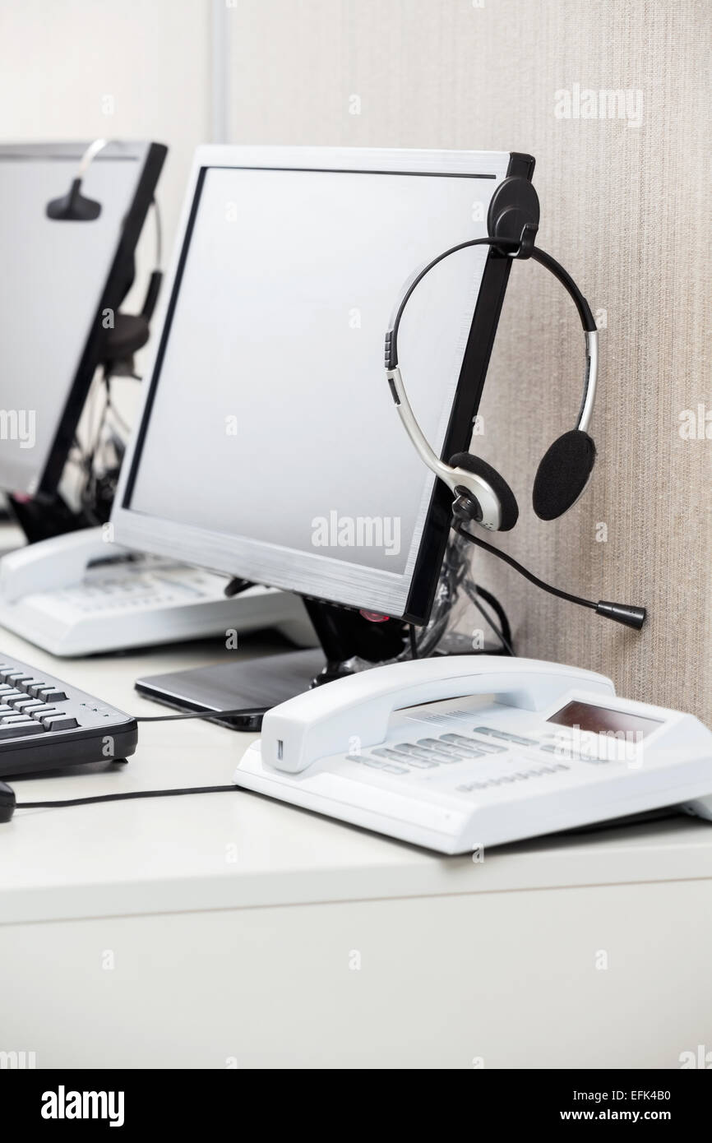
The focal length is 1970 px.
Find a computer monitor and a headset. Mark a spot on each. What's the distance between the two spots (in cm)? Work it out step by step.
Computer monitor: pixel (314, 369), depth ≈ 141.4 cm
Headset: pixel (563, 454), depth ≈ 126.6 cm
Difference across the image ≈ 17.8 cm
Depth difference = 141.4 - 126.6 = 14.8 cm
Distance = √(difference across the image² + depth difference²) = √(17.8² + 14.8²) = 23.1 cm
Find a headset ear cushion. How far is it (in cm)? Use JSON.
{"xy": [562, 474], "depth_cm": 127.0}
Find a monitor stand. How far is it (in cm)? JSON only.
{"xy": [280, 668], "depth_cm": 153.1}
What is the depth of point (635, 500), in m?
1.323
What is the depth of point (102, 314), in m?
1.791
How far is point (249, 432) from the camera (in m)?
1.476
